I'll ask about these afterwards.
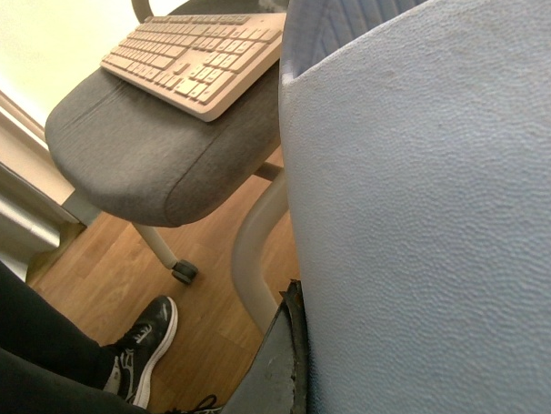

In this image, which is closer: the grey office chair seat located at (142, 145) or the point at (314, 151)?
point at (314, 151)
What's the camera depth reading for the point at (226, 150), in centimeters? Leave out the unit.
32.4
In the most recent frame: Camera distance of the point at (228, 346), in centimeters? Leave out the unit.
73.1
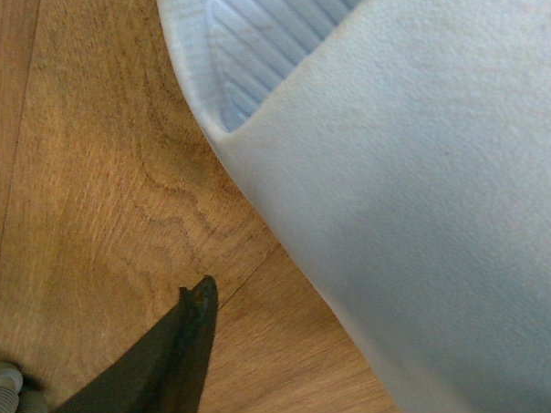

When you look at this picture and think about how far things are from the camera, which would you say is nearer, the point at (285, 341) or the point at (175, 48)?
point at (175, 48)
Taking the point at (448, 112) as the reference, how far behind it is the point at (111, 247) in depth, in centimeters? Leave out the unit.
9.1
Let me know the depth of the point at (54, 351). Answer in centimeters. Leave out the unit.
23.0
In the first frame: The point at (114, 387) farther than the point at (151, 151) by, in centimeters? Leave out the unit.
35.7
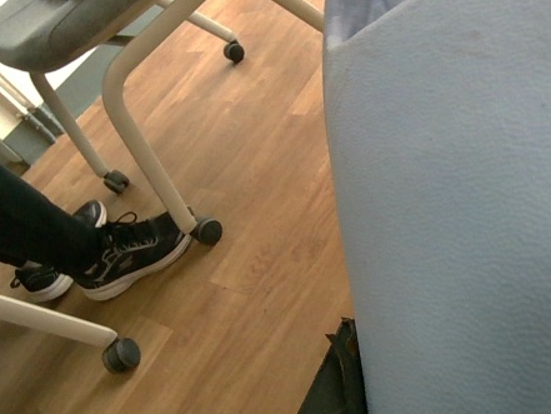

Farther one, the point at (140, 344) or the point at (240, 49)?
point at (240, 49)
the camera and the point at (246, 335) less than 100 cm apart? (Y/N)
Y.
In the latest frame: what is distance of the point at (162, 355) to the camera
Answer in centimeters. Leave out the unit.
89.6
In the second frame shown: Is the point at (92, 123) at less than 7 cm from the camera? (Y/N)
N.
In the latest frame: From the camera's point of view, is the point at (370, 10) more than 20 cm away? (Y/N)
N.
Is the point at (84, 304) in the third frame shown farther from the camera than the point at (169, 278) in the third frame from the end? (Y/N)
Y.
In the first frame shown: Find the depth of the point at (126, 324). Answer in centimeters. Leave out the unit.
88.9
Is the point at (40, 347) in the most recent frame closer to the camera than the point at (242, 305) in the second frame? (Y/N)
N.
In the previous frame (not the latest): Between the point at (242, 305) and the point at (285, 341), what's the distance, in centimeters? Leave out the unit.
2.5
